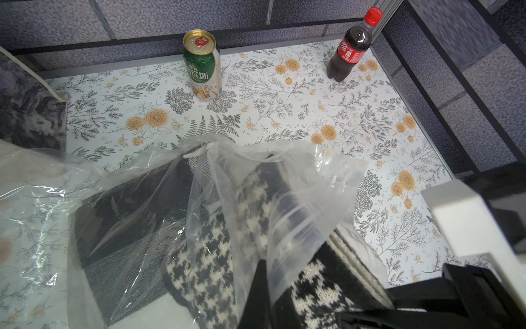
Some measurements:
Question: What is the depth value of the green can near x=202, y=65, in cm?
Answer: ~32.1 cm.

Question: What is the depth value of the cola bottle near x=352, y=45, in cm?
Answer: ~41.9 cm.

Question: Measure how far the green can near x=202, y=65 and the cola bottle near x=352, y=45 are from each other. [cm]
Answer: ~33.7 cm.

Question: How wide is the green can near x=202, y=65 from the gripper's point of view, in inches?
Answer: ~2.5 in.

